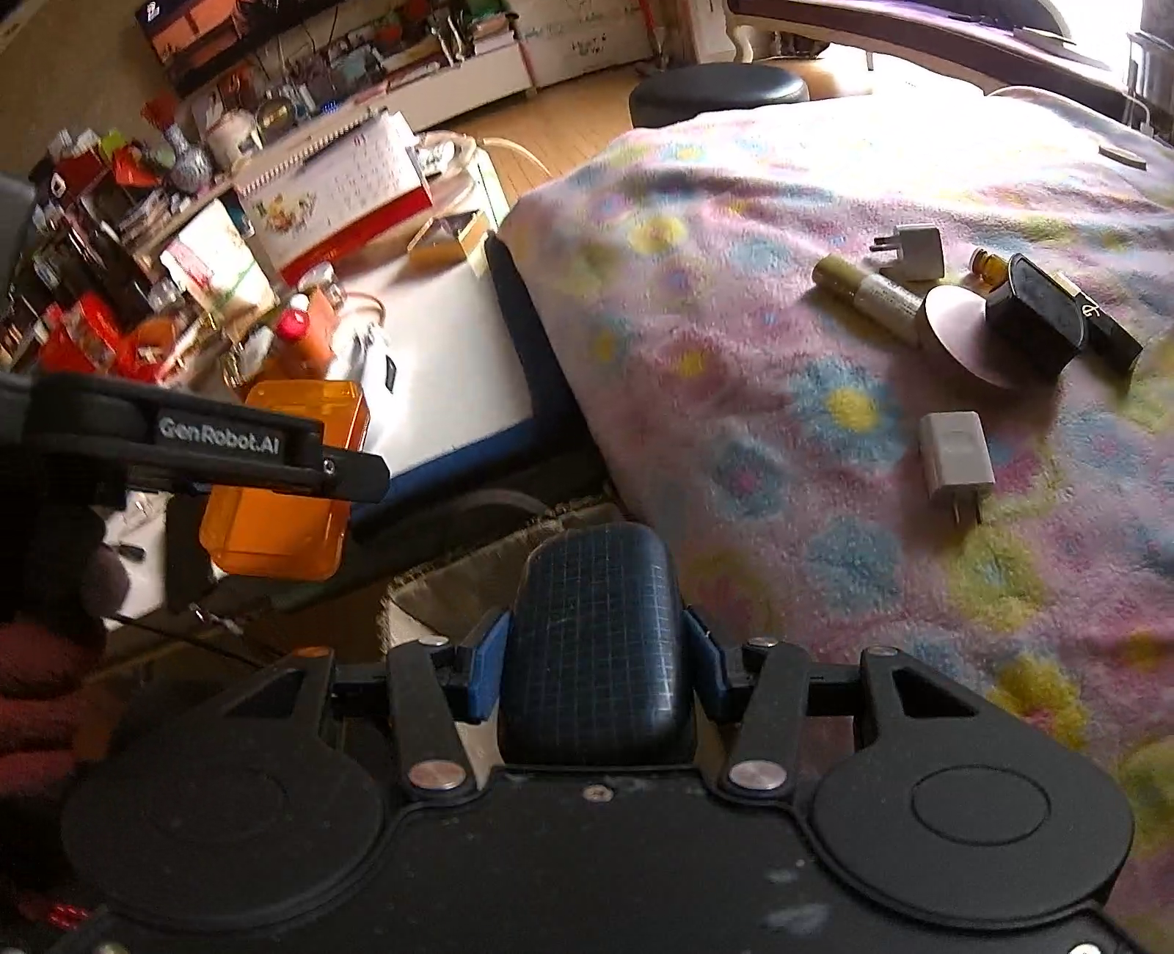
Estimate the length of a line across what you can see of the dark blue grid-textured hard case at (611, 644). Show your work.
Real size ~ 3.8 cm
Edges: (507, 644), (686, 644)
Size in the image = 686 - 507 = 179 px
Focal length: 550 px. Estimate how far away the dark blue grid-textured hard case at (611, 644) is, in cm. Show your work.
Depth = focal length * real size / size in the image = 550 * 3.8 / 179 = 11.7 cm
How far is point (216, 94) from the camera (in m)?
1.747
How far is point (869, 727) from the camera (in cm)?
6.9
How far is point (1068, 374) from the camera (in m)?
0.232
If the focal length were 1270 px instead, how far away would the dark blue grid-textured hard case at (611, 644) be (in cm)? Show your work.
Depth = focal length * real size / size in the image = 1270 * 3.8 / 179 = 27.0 cm
